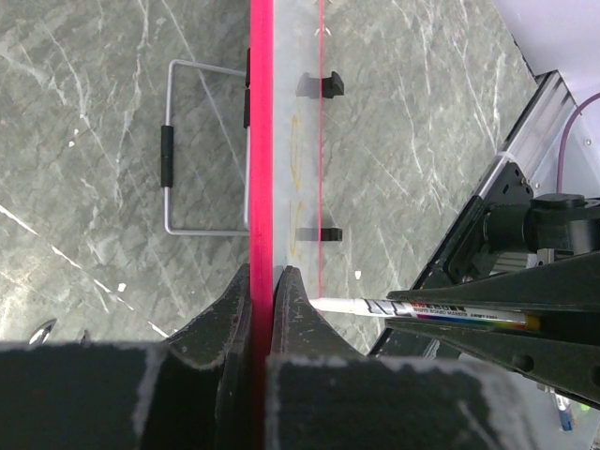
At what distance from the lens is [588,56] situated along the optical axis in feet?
1.984

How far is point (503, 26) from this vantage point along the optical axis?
22.73 inches

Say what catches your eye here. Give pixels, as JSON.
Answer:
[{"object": "wire stand", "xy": [168, 150]}]

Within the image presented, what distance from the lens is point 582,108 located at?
0.650 m

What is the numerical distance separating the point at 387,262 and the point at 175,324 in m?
0.247

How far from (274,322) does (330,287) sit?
1.130 feet

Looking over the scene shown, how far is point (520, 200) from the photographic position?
1.913ft

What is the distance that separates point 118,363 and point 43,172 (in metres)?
0.330

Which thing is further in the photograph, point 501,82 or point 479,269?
point 501,82

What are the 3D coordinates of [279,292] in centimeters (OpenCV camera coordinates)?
(-0.6, 1.9, 11.3)

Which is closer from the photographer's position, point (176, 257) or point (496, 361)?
point (496, 361)

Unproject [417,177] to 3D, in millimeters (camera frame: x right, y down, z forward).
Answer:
(143, -58, 496)

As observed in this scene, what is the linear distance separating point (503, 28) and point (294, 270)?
60.6 centimetres

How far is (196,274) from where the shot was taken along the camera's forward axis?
14.26 inches

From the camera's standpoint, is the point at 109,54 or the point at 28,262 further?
the point at 109,54

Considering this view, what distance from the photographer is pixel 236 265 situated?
0.381 m

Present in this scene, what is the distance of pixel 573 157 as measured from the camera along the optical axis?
660 mm

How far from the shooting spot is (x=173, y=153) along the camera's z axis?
1.153 ft
